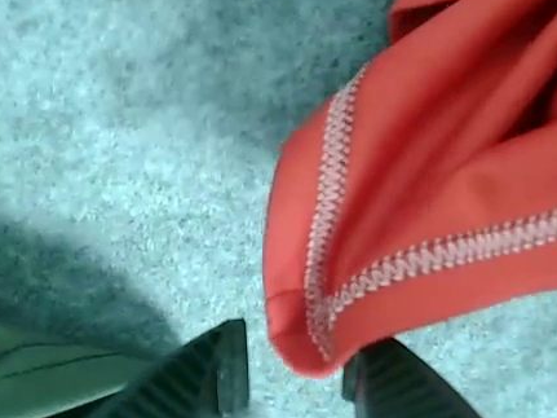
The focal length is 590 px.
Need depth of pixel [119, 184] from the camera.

14.3 centimetres

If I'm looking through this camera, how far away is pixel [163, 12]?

12.3 centimetres

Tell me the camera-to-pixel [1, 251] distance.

15.0 centimetres

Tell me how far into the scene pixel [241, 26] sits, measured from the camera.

12.6 centimetres

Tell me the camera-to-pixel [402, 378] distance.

10.7 centimetres

